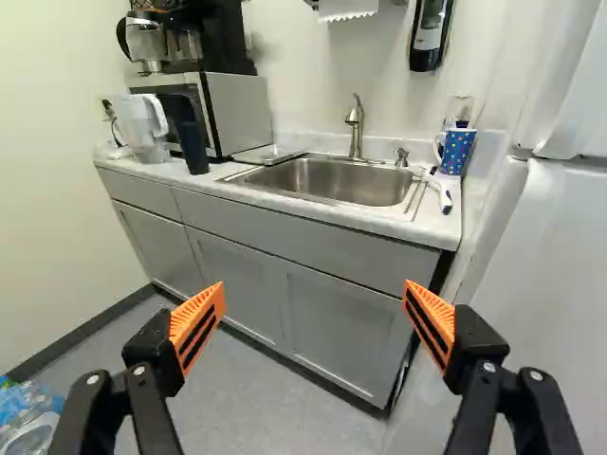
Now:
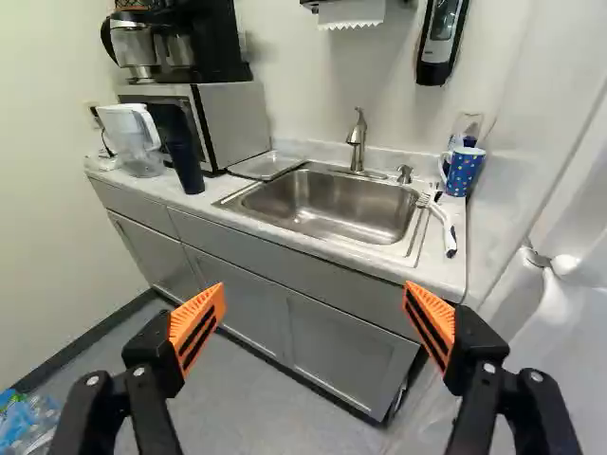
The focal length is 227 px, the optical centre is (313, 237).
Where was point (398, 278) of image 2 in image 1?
[398, 232]
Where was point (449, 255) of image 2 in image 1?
[444, 212]
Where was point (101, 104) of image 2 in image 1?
[112, 96]
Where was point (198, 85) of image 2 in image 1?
[207, 74]
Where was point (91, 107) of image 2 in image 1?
[103, 100]
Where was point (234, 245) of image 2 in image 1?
[236, 219]
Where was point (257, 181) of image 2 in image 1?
[259, 165]
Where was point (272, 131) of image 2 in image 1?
[274, 125]
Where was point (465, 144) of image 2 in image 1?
[457, 125]
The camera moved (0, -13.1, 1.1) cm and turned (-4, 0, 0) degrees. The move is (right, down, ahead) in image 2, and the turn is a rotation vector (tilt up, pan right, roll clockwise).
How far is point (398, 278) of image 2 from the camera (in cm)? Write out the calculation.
In image 1: (398, 232)
Lens distortion: small
With the camera's turn undone = (398, 232) rotated by (4, 0, 0) degrees = (398, 216)
Disparity in y = 216 − 278 = -62 px
Pixels from centre = 216 − 237 = -21 px
Depth = (focal length × move down − pixels from centre × move ahead) ÷ disparity = (227 × (-13.1) − (-21) × 1.1) ÷ (-62) = (-2973.7 − (-23.1)) ÷ (-62) = -2950.6 ÷ (-62) = 47.6 cm
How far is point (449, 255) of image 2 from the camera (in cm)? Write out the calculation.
In image 1: (444, 212)
Lens distortion: small
With the camera's turn undone = (444, 212) rotated by (4, 0, 0) degrees = (445, 196)
Disparity in y = 196 − 255 = -59 px
Pixels from centre = 196 − 237 = -41 px
Depth = (focal length × move down − pixels from centre × move ahead) ÷ disparity = (227 × (-13.1) − (-41) × 1.1) ÷ (-59) = (-2973.7 − (-45.1)) ÷ (-59) = -2928.6 ÷ (-59) = 49.6 cm
